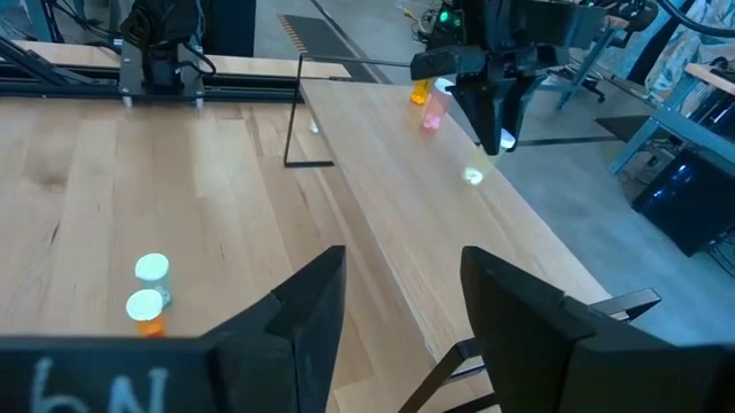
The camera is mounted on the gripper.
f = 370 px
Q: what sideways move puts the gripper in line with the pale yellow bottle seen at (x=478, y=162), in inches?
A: right by 4.8 in
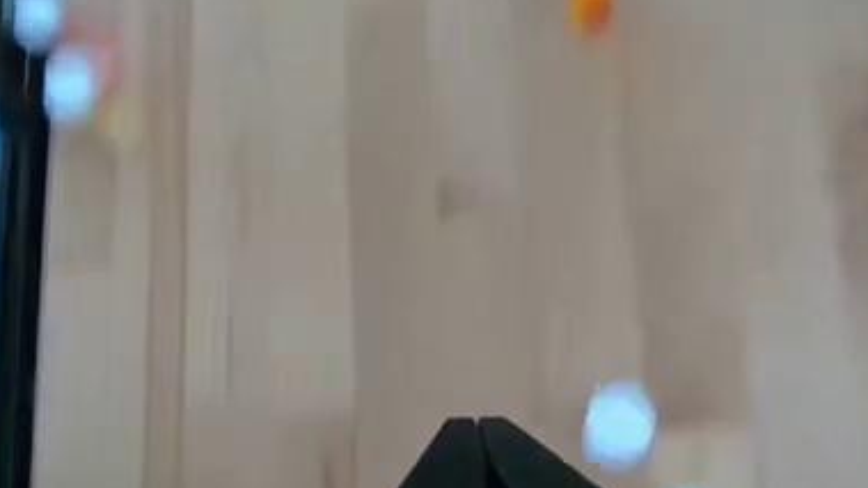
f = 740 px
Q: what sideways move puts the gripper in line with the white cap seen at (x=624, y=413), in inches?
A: right by 3.4 in
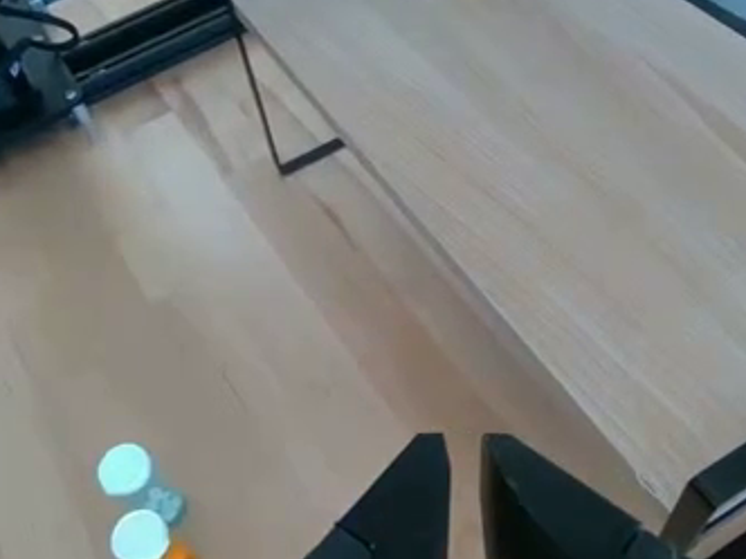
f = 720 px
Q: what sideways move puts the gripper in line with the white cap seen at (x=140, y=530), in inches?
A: left by 5.2 in
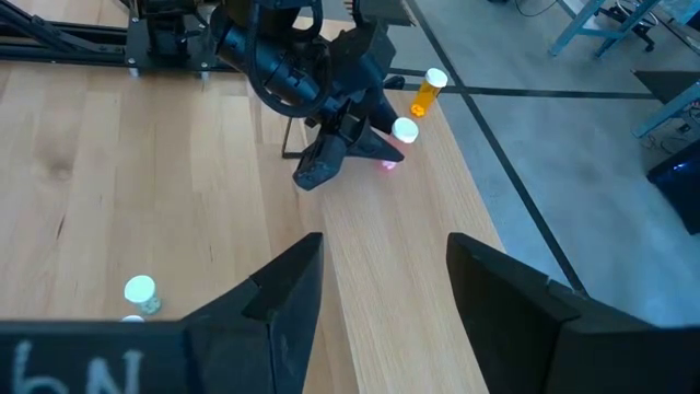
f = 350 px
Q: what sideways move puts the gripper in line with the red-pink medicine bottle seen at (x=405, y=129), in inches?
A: right by 2.0 in
